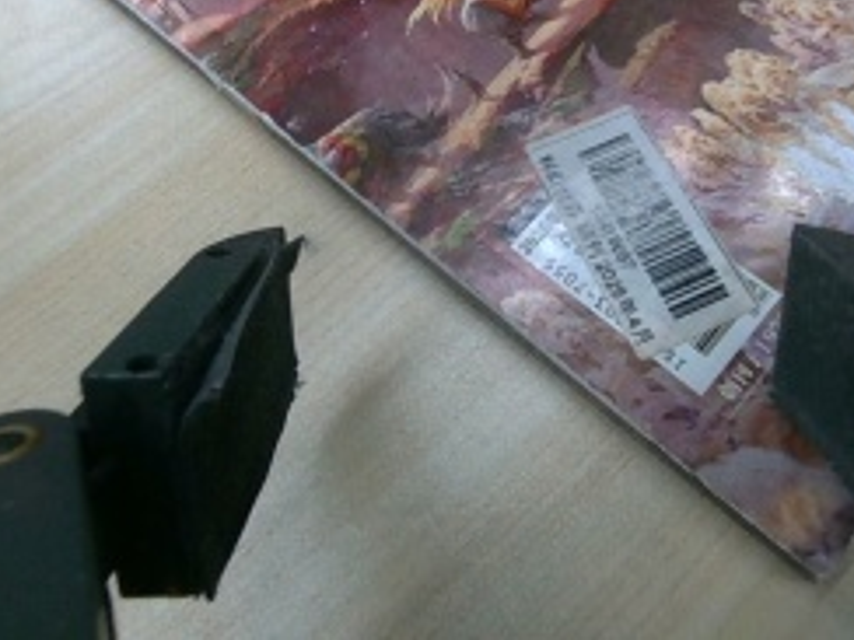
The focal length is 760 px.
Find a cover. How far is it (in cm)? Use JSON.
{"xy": [768, 15], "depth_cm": 13.5}
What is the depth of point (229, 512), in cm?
7.4
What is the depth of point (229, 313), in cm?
7.9
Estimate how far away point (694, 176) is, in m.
0.123
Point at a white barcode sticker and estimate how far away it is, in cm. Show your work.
Pixel: (659, 264)
Edge pixels: (584, 127), (696, 333)
Span in pixels = √((696 - 584)² + (333 - 127)²) = 234 px
Real span ≈ 3.9 cm
Distance from the camera = focal length · real span / span in pixels = 760 · 3.9 / 234 = 12.7 cm
